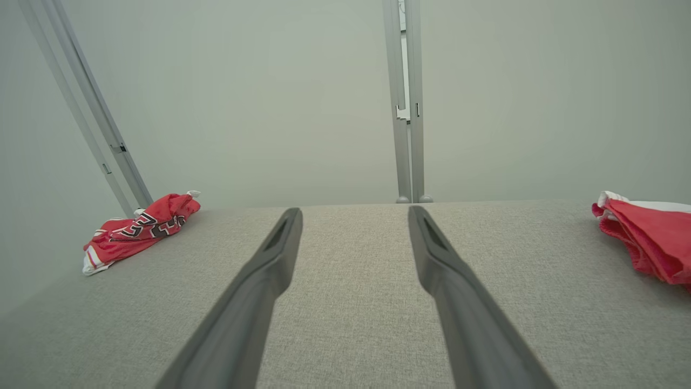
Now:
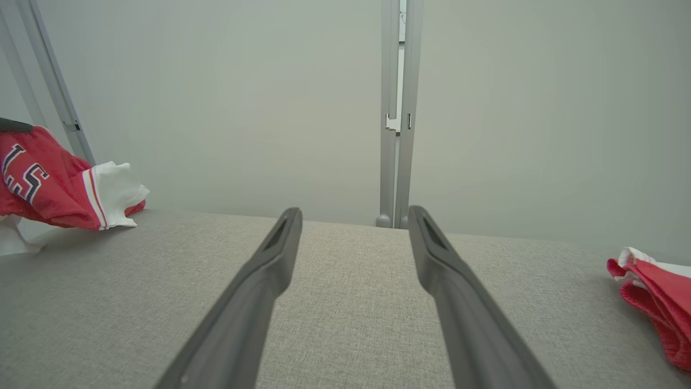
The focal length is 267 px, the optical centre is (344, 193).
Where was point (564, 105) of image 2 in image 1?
[556, 78]
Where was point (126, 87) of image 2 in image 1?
[163, 108]
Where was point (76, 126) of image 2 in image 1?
[122, 148]
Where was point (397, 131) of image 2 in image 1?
[407, 119]
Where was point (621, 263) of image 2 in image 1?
[599, 204]
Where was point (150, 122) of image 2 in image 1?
[187, 136]
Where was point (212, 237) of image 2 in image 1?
[267, 223]
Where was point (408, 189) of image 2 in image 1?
[422, 169]
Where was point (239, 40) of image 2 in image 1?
[260, 55]
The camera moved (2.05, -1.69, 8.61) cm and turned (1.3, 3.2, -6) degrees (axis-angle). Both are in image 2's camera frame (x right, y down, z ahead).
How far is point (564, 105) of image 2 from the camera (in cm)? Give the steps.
In image 1: (556, 78)
Lens distortion: too large to triangulate
Depth by eye: about 52.6 cm
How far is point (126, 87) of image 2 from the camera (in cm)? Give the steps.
In image 1: (163, 108)
Lens distortion: too large to triangulate
Depth by eye: about 74.6 cm
